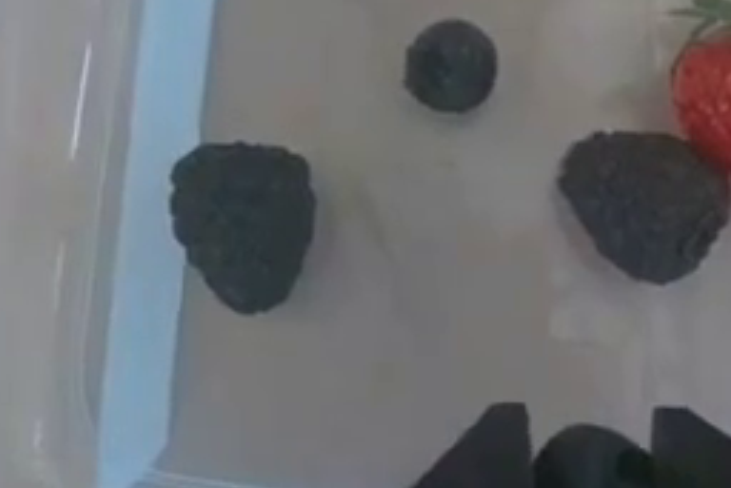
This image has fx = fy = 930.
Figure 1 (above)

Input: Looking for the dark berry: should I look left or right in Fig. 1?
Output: Left.
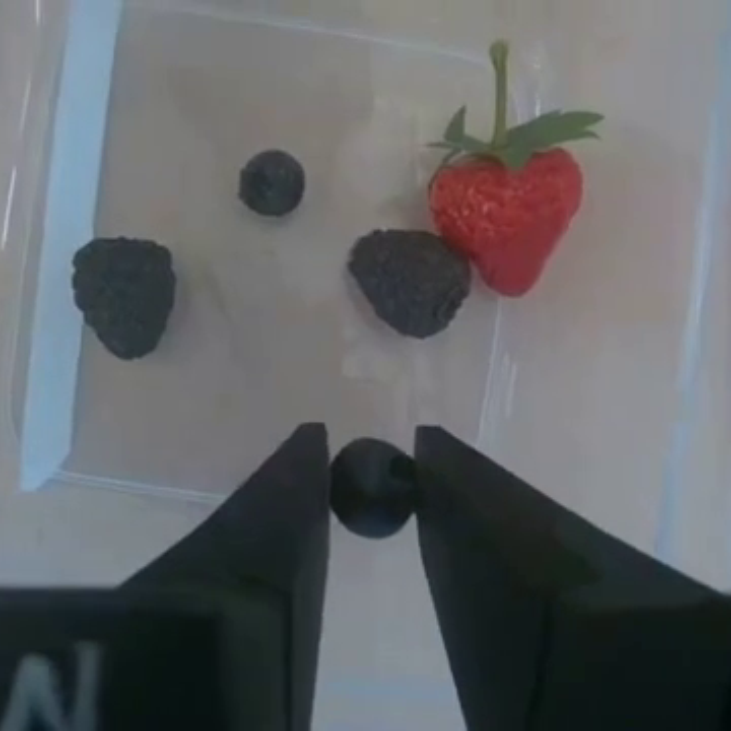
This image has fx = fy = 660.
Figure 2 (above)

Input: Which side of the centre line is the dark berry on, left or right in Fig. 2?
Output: Left.
